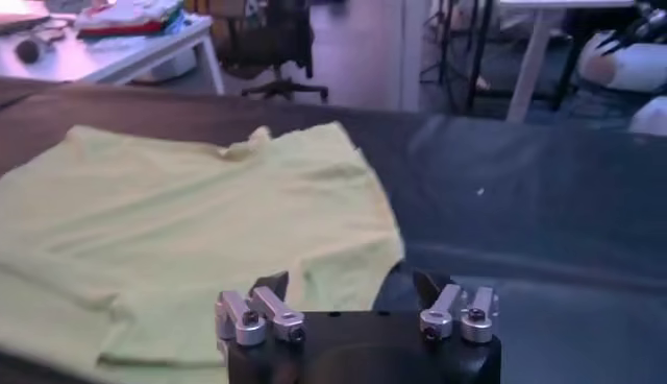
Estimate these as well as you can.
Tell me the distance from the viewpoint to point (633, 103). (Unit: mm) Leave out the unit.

2070

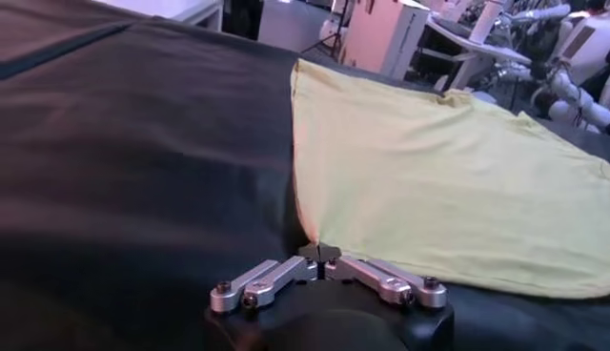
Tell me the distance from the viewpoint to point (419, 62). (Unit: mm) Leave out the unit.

3765

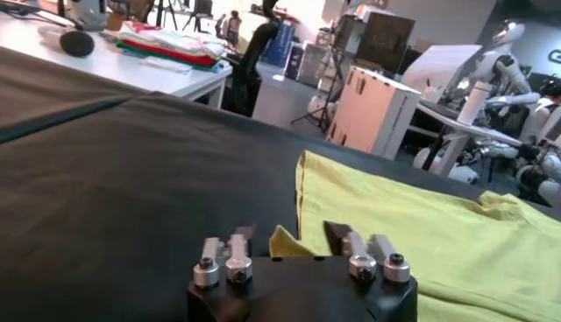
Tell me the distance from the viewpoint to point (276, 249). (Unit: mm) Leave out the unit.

256

